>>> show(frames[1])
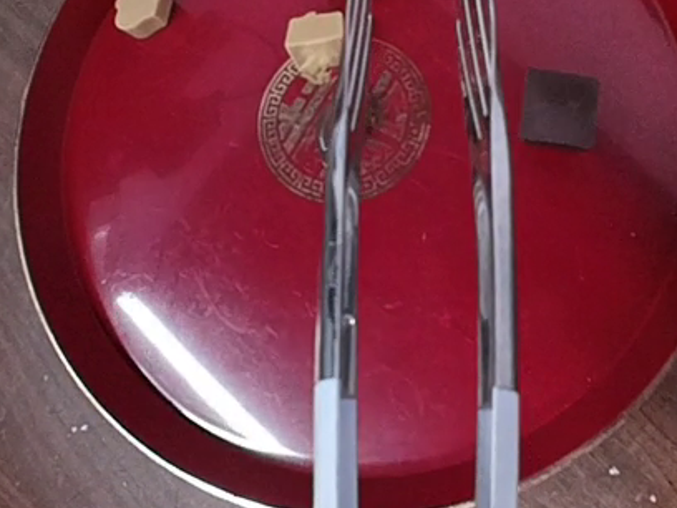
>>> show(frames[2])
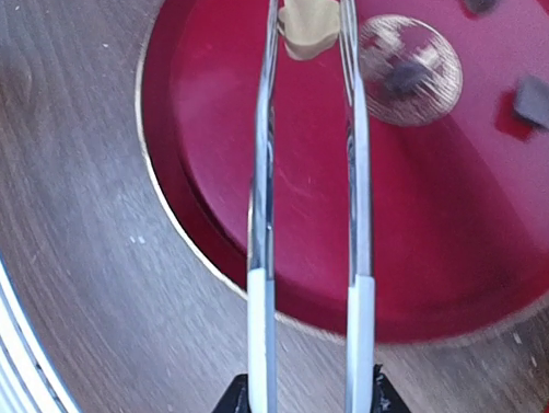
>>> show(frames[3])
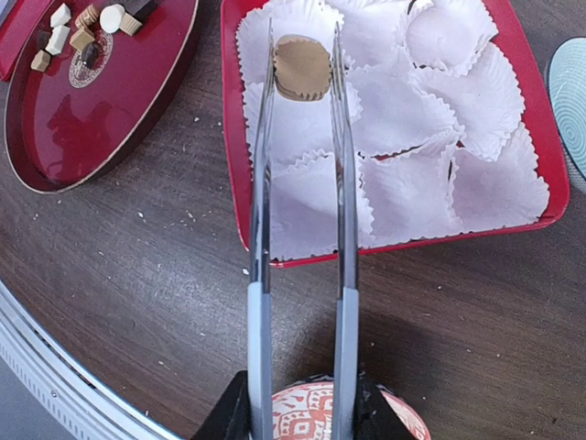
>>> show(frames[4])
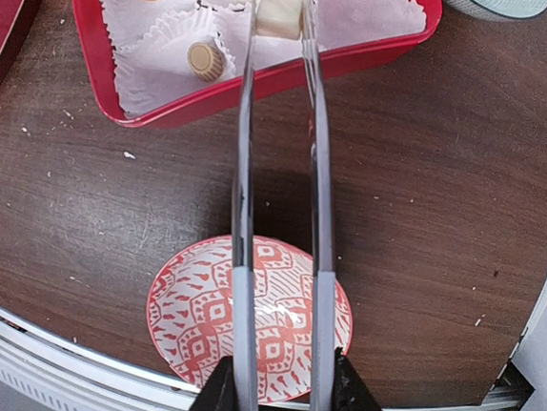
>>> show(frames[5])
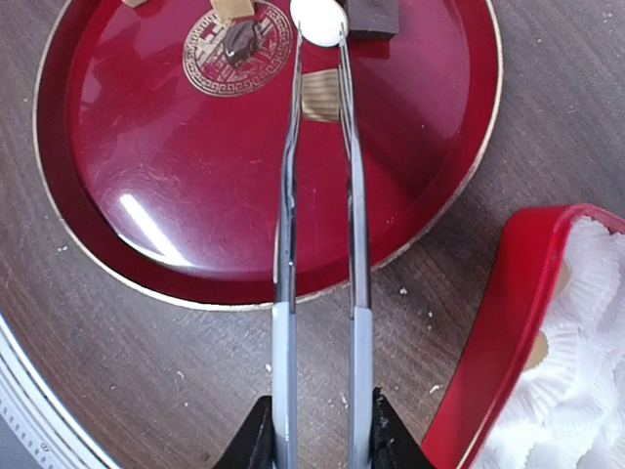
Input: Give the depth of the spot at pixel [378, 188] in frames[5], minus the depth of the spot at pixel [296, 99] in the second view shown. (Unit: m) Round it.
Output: -0.03 m.
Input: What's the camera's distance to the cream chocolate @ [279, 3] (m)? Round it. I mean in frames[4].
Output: 0.11 m.
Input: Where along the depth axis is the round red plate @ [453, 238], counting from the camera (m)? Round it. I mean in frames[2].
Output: 0.19 m.
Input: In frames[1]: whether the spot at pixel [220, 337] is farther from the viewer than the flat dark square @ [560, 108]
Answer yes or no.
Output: Yes.
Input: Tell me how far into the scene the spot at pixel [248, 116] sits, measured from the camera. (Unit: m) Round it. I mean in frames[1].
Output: 0.23 m.
